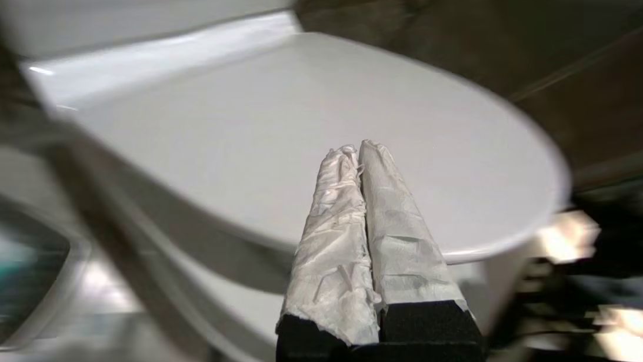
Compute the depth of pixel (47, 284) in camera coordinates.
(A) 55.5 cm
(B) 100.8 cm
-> A
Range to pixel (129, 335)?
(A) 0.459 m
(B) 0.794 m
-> B
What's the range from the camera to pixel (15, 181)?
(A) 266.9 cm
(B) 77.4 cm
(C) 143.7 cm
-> B
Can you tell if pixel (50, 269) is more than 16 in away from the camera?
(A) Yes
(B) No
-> A
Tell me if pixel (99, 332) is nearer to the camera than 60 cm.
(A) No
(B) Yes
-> A
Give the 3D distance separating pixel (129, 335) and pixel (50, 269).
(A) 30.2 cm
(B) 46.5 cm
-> A
